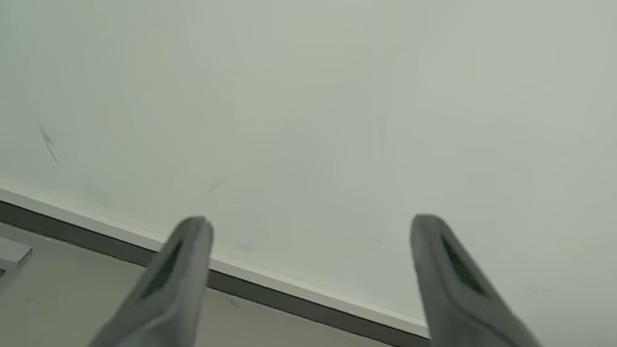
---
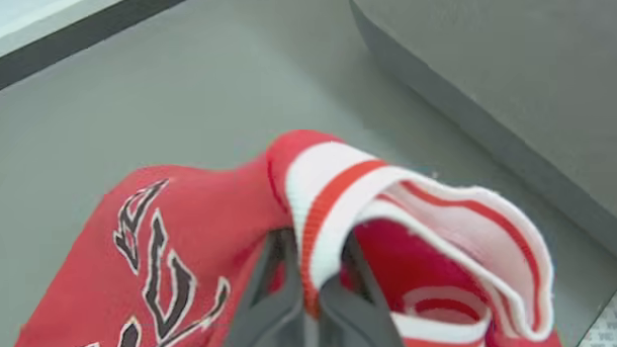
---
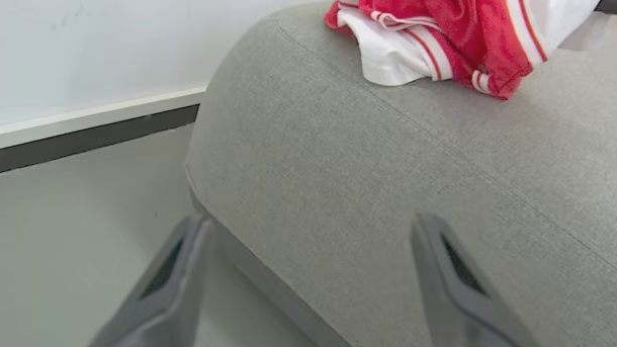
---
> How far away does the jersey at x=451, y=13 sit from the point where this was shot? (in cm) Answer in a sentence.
The distance between the lens and the jersey at x=451, y=13 is 42.7 centimeters.
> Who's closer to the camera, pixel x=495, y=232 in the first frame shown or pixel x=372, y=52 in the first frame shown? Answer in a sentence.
In the comparison between pixel x=495, y=232 in the first frame shown and pixel x=372, y=52 in the first frame shown, the closer to the camera is pixel x=372, y=52 in the first frame shown.
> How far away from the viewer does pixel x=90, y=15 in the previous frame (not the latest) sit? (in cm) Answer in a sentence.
The range from the camera to pixel x=90, y=15 in the previous frame (not the latest) is 57.5 centimeters.
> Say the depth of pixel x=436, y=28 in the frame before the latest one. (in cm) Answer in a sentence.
Pixel x=436, y=28 in the frame before the latest one has a depth from the camera of 45.8 centimeters.
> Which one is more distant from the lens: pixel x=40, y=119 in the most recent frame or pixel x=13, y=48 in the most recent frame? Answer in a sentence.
Of pixel x=40, y=119 in the most recent frame and pixel x=13, y=48 in the most recent frame, the camera is farther from pixel x=40, y=119 in the most recent frame.
